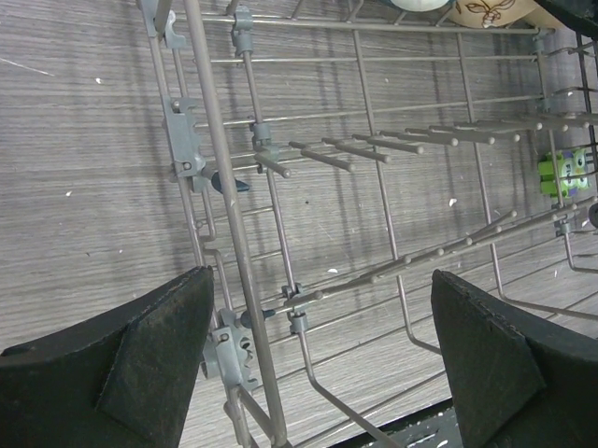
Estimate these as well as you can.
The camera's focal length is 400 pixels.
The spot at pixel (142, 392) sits 0.095 m from the camera.
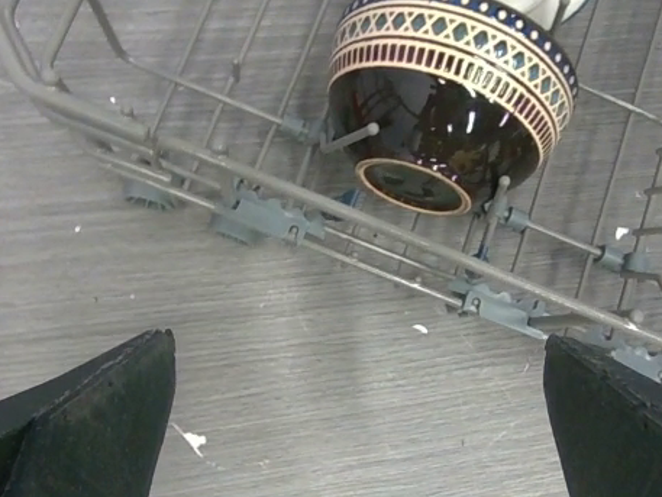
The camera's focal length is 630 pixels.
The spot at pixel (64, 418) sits 0.097 m from the camera.
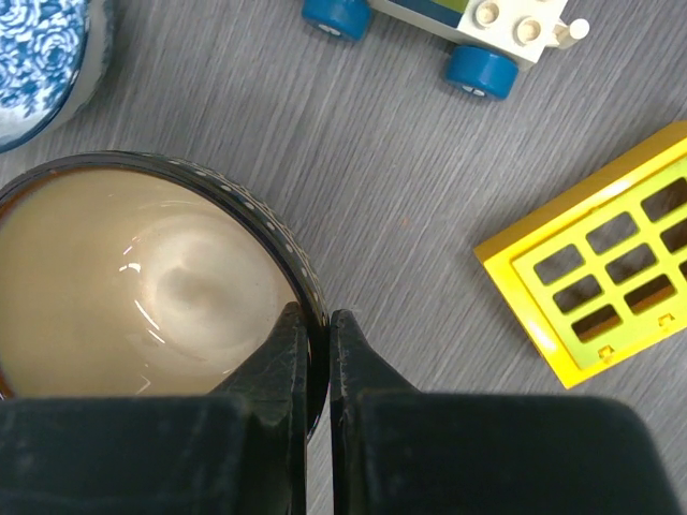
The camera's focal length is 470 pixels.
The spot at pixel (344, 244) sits 0.222 m from the camera.
